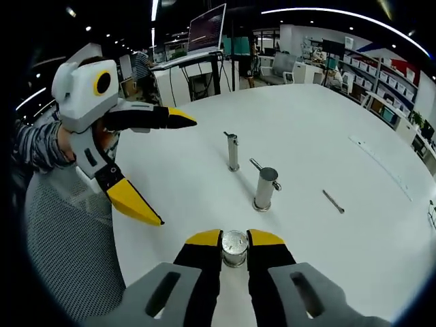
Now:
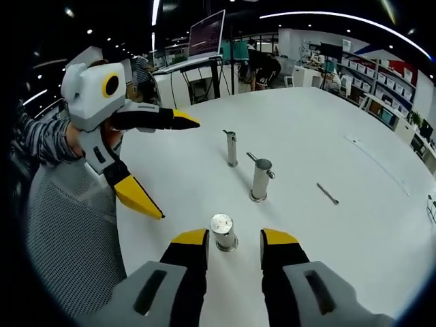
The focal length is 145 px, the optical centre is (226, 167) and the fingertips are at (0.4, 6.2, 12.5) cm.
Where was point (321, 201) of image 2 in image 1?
[326, 209]
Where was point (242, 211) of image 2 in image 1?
[244, 220]
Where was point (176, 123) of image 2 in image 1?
[171, 122]
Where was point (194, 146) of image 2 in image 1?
[193, 147]
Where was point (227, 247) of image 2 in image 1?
[235, 263]
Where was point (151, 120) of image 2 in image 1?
[145, 119]
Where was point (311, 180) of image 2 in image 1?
[315, 186]
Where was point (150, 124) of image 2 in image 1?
[144, 123]
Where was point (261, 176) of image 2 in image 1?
[266, 187]
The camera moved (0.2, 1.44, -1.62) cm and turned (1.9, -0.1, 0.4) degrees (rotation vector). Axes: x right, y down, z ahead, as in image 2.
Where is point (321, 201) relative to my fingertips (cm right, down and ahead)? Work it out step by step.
In image 1: (326, 209)
Lens distortion: too large to triangulate
Depth ≈ 18.5 cm
Right of the camera ≈ 14.8 cm
Down from the camera ≈ 5.3 cm
From the fingertips = (right, down, depth) - fingertips = (14.8, 5.3, 18.5) - (0.4, 6.2, 12.5) = (14.4, -0.9, 6.0) cm
Would closing now pinch that exact spot? no
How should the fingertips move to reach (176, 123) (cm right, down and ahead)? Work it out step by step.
In image 1: (171, 122)
Lens distortion: small
With the camera's turn undone = (171, 122) rotated by (-1.9, 0.1, -0.4) degrees = (172, 128)
Disparity in y = 128 - 123 = 5 px, too small to triangulate
Depth ≈ 19.5 cm
Right of the camera ≈ -7.4 cm
Down from the camera ≈ -6.3 cm
From the fingertips = (right, down, depth) - fingertips = (-7.4, -6.3, 19.5) - (0.4, 6.2, 12.5) = (-7.8, -12.5, 7.0) cm
Would closing now pinch that exact spot? no
